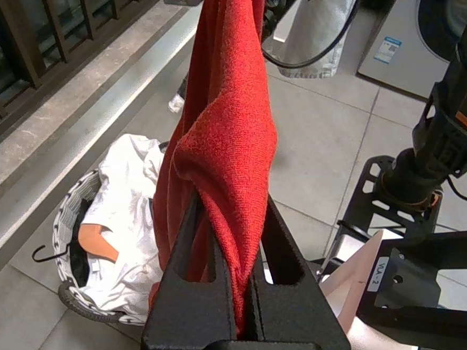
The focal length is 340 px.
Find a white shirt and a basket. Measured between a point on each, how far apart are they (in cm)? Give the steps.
White shirt: pixel (121, 211), depth ≈ 76.9 cm
Basket: pixel (69, 211), depth ≈ 78.3 cm
Gap in the image plane ≈ 12.5 cm
Depth gap = 78.3 - 76.9 = 1.4 cm
Straight-line distance = √(gap in the image plane² + depth gap²) = √(12.5² + 1.4²) = 12.6 cm
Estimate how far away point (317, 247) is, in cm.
113.0
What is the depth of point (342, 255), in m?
0.598
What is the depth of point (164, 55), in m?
1.399
